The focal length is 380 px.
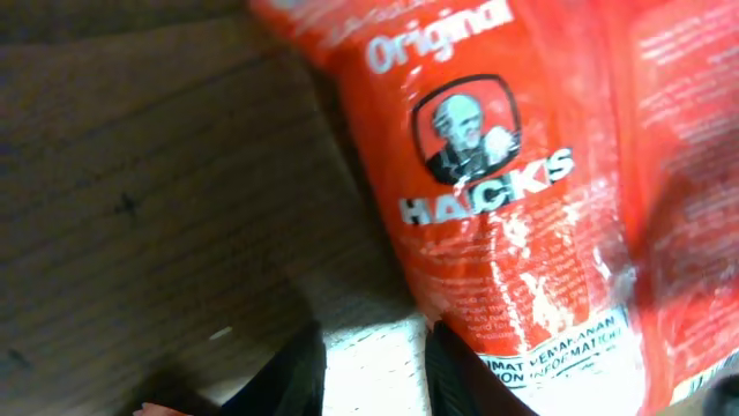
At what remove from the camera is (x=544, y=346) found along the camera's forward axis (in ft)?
0.256

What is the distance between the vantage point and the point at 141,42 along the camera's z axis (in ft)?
0.231

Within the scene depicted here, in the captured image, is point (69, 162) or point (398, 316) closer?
point (69, 162)

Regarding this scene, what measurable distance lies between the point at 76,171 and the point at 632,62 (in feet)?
0.364

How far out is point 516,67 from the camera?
0.063 m

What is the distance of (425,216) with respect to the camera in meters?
0.070

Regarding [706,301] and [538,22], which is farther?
[706,301]

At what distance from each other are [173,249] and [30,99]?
0.120ft

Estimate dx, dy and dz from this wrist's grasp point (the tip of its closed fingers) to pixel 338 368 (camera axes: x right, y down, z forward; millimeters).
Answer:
(-8, 9, 5)

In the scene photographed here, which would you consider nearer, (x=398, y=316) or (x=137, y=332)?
(x=137, y=332)

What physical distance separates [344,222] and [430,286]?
0.027 meters

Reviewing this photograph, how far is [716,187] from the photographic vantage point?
0.274 feet

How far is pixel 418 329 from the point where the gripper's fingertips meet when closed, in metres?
0.018

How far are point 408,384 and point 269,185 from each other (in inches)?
2.75

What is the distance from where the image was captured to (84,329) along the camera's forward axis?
78mm

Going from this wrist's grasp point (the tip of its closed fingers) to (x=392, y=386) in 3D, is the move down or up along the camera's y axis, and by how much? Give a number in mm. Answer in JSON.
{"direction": "down", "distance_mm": 17}

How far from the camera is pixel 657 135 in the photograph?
79 mm

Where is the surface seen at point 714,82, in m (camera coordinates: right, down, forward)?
(0.073, -0.027, 0.079)

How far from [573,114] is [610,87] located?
1.3 cm

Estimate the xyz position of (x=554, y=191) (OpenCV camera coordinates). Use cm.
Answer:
(3.4, -0.3, 6.9)

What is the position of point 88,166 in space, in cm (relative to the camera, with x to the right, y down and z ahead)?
(-5.5, -0.8, 7.2)

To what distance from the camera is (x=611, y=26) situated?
0.231 feet

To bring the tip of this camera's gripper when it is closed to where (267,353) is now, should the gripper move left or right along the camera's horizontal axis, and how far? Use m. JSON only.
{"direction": "left", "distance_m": 0.025}

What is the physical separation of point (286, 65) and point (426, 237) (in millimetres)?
47

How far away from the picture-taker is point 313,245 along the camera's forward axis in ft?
0.296
